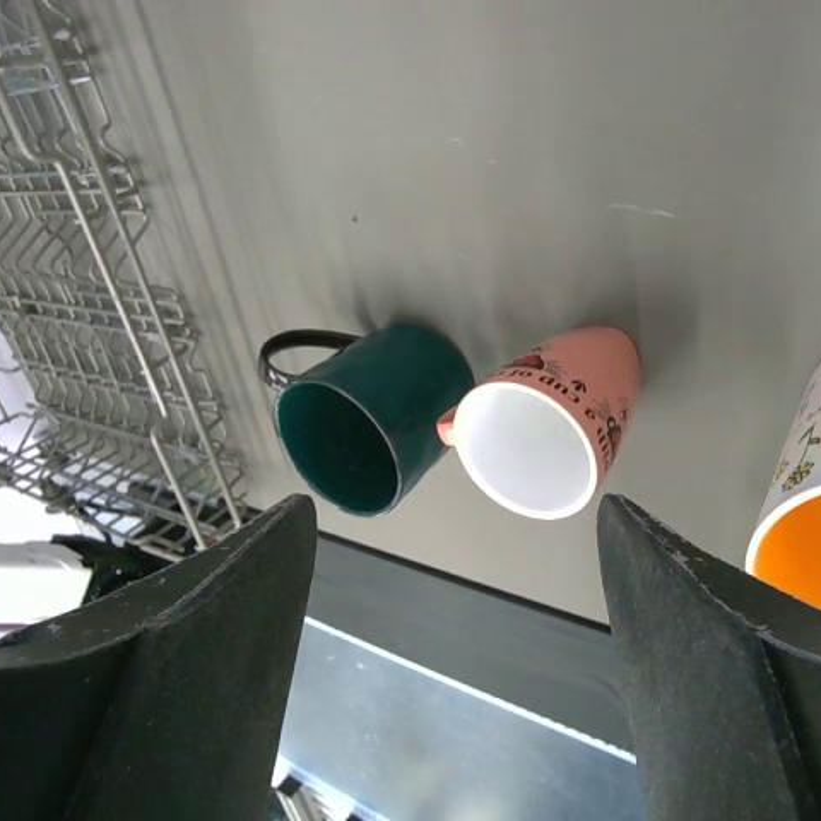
**Question:** If the green mug at pixel (378, 423) is going to bump into the pink mug at pixel (534, 435) by moving sideways, it has to move which way in the picture, left or right?
A) right
B) left
**Answer:** A

**Question:** If your gaze crosses the photo side to side and lands on the pink mug at pixel (534, 435) earlier than the green mug at pixel (378, 423), which edge is it heading toward, left or right?
A) left
B) right
**Answer:** A

